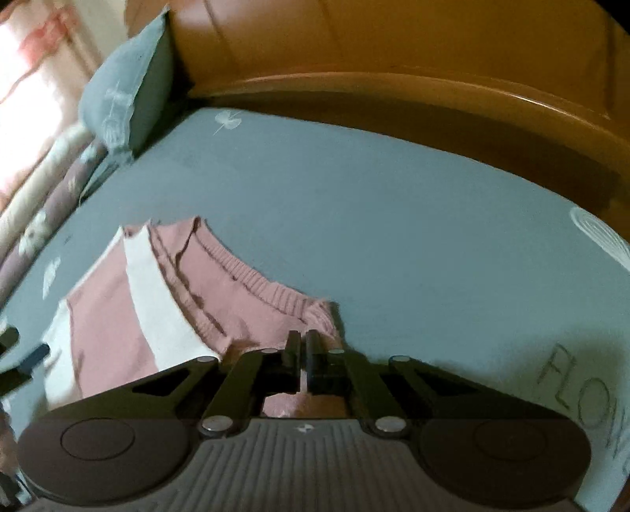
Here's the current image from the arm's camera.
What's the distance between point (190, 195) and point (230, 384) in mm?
301mm

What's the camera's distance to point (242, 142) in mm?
359mm

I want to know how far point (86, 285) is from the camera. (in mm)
301mm

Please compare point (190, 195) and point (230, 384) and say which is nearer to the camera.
point (230, 384)

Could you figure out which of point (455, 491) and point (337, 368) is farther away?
point (337, 368)

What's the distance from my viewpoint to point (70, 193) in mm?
642mm

